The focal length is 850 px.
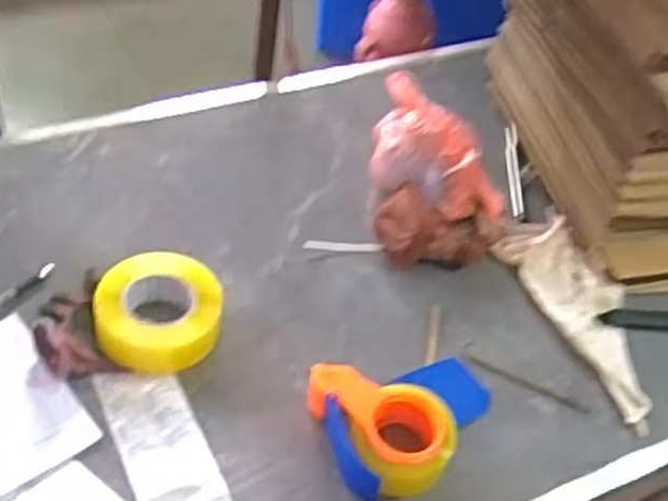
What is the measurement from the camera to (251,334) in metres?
1.002

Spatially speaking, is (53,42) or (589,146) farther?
(53,42)

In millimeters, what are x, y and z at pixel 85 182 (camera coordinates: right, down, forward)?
(-328, -89, 1143)

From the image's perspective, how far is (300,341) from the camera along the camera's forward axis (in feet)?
3.273

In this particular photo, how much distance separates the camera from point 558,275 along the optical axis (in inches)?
42.28

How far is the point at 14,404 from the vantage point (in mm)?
907

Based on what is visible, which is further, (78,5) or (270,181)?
(78,5)

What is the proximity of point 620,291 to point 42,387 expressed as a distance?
687 millimetres

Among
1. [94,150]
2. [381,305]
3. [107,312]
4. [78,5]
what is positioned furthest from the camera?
[78,5]

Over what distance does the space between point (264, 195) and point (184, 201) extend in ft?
0.366

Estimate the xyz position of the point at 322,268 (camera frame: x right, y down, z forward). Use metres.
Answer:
(-0.015, 0.022, 1.091)

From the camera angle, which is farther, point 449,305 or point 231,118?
point 231,118

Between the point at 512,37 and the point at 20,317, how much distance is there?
770mm

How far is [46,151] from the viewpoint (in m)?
1.193

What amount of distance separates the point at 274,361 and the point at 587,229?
0.436 m

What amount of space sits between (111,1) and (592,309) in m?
1.406

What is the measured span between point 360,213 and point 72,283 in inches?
14.98

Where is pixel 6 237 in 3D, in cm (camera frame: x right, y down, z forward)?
(-40.6, -1.7, 107.7)

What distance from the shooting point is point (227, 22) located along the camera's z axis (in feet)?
6.659

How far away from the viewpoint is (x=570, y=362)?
39.81 inches

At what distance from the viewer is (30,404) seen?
90.6cm

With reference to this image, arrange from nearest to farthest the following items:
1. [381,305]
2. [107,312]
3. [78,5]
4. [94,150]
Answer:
[107,312] → [381,305] → [94,150] → [78,5]

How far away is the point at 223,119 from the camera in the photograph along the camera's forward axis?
1.233 meters
